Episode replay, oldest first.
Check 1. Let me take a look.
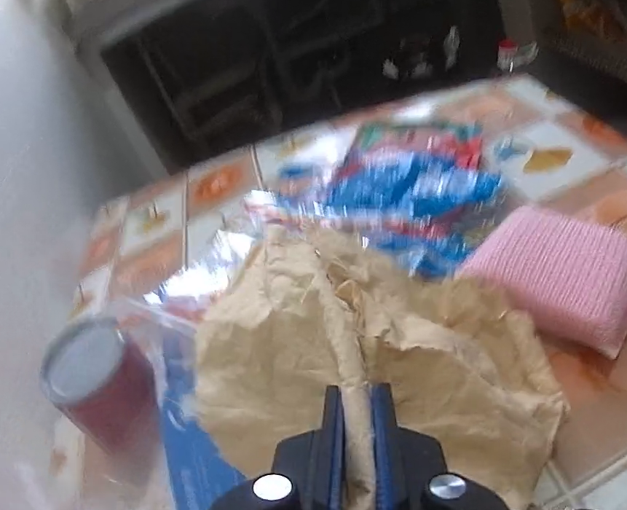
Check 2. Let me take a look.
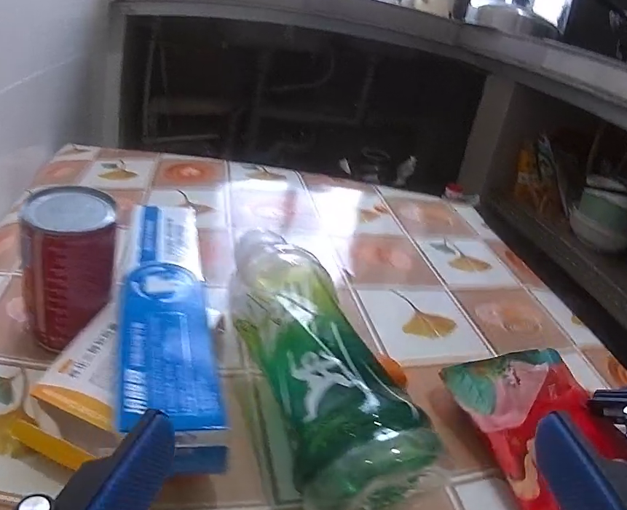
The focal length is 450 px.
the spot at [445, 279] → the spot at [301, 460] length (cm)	30.7
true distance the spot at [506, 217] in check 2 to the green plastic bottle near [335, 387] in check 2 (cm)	109.2
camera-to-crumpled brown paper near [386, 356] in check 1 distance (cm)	15.0
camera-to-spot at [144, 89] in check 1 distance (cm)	123.5
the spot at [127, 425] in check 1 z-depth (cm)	24.9
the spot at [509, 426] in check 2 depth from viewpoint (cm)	24.1
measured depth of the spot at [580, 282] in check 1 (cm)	24.1
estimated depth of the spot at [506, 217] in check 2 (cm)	115.3
